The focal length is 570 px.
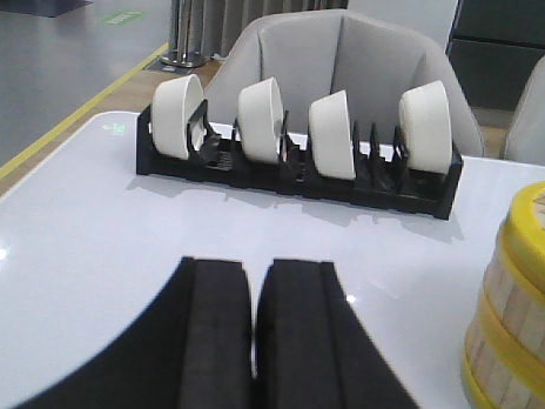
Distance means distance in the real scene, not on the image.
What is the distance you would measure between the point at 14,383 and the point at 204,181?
36.5cm

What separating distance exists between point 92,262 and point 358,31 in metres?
0.684

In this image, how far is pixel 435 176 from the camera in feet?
2.380

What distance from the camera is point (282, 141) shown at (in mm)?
749

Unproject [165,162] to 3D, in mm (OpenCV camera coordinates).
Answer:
(-139, -54, 737)

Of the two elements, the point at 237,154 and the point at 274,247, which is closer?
the point at 274,247

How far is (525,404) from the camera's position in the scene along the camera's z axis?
410 millimetres

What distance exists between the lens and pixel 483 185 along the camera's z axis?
83.1cm

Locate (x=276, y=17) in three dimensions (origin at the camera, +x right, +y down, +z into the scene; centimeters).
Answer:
(0.8, -34.4, 104.1)

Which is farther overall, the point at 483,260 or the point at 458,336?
the point at 483,260

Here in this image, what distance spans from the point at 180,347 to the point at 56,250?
53.2 centimetres

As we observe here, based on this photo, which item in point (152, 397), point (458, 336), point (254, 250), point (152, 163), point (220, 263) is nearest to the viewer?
point (152, 397)

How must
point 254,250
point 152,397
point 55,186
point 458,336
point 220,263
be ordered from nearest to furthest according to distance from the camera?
point 152,397 < point 220,263 < point 458,336 < point 254,250 < point 55,186

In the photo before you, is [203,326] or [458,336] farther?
[458,336]

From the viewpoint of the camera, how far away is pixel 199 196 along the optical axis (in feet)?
2.317

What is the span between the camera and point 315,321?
0.094 metres

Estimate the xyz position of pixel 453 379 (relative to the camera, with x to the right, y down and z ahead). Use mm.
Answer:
(148, 142, 486)

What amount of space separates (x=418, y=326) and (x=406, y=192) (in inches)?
8.97

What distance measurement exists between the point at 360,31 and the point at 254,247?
574mm

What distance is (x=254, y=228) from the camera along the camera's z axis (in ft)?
2.160

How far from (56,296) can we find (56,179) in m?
0.233

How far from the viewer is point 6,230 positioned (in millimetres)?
596

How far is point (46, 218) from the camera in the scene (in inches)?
24.70
